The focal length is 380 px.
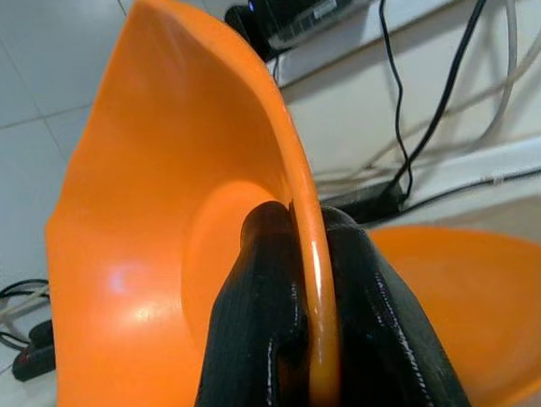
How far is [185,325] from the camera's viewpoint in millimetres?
189

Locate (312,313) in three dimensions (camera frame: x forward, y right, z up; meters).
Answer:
(0.060, 0.007, -0.017)

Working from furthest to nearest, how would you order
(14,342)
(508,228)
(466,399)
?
1. (14,342)
2. (508,228)
3. (466,399)

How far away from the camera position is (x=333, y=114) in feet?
1.691

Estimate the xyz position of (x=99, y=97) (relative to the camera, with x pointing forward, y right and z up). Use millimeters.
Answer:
(162, -75, 46)

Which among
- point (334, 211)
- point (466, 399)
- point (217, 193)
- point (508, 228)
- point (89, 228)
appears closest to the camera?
point (466, 399)

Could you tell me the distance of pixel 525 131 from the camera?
0.406 meters

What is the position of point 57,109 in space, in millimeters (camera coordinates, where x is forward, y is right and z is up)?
(703, -404, 179)

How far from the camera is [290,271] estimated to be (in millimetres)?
64

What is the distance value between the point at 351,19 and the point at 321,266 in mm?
435

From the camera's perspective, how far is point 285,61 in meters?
0.499

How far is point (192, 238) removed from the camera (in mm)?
187

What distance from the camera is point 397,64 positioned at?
444 millimetres

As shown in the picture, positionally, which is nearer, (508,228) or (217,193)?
(217,193)

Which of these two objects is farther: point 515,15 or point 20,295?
point 20,295

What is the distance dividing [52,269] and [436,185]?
0.414 m

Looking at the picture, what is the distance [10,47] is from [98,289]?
2.216 feet

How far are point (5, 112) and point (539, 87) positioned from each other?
2.556ft

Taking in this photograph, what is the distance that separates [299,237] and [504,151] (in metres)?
0.444

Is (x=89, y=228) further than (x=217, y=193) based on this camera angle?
Yes

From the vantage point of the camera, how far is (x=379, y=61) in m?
0.455

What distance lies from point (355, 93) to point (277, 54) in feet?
0.398

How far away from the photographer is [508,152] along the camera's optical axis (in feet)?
1.375
